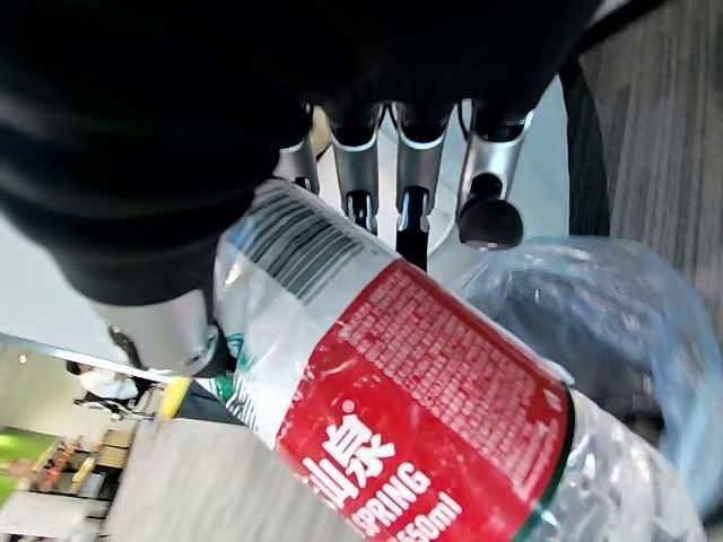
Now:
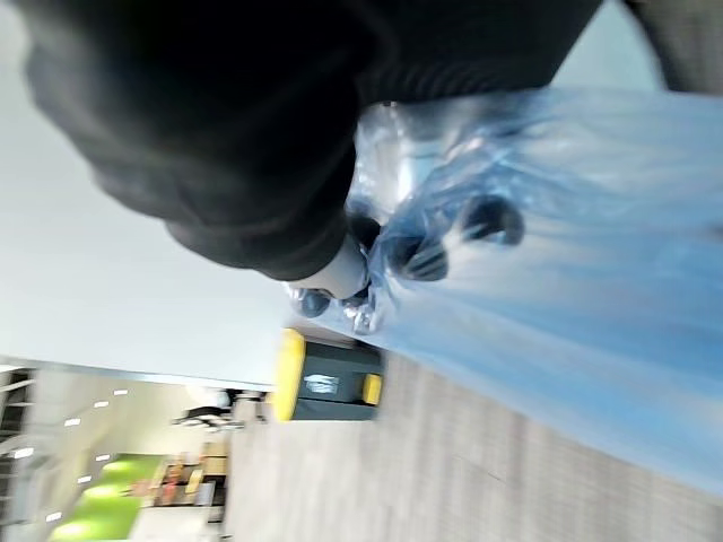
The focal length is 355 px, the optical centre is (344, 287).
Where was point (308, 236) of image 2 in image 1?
on the gripper
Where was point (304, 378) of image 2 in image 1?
hidden
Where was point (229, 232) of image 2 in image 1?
on the gripper
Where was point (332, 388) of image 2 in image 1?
hidden
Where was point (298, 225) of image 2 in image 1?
on the gripper
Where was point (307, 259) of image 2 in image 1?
on the gripper
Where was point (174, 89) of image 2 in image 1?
on the gripper
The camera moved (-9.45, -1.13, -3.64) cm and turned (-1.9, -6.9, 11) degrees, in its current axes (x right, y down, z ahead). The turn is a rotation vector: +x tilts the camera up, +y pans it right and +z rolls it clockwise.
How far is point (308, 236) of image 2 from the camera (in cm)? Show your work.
Match in image 1: it moves with the camera, so can't triangulate
Depth: about 6.7 cm
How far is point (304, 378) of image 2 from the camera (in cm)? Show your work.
Match in image 1: hidden, so can't triangulate
Depth: about 124.1 cm
